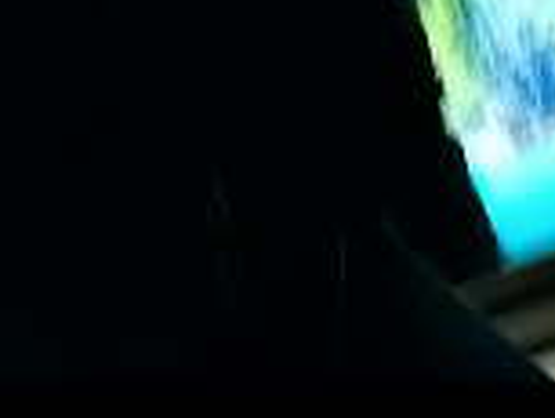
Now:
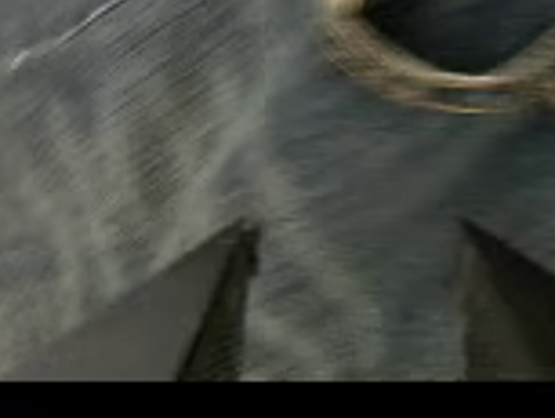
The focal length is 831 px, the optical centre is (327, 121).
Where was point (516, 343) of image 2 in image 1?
on the gripper
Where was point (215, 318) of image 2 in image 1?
on the gripper
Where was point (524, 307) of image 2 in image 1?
on the gripper
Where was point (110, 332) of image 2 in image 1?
on the gripper
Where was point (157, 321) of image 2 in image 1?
on the gripper
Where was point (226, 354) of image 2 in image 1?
on the gripper
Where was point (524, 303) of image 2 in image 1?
on the gripper
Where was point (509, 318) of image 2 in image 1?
on the gripper
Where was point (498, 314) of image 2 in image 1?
on the gripper
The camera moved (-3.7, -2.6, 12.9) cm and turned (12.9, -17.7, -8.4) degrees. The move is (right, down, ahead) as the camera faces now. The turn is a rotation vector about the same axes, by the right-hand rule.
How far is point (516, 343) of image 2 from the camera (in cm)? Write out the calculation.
Match in image 1: it moves with the camera, so can't triangulate
Depth by eye ≈ 14.7 cm
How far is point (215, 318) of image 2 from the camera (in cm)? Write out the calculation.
Match in image 1: it moves with the camera, so can't triangulate
Depth by eye ≈ 15.5 cm
